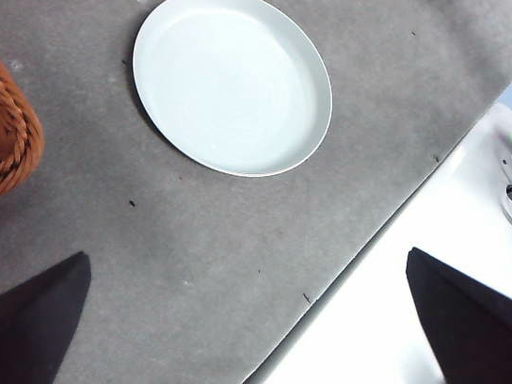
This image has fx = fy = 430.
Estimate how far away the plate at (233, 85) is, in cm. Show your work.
Real span: about 18.8 cm
Edge pixels: (158, 7), (308, 157)
Span in the image = sqrt((308 - 158)^2 + (157 - 7)^2) = 212 px
Depth = focal length * real span / span in the image = 430 * 18.8 / 212 = 38.1 cm
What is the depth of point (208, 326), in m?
0.317
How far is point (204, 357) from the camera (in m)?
0.309
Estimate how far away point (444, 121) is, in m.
0.489
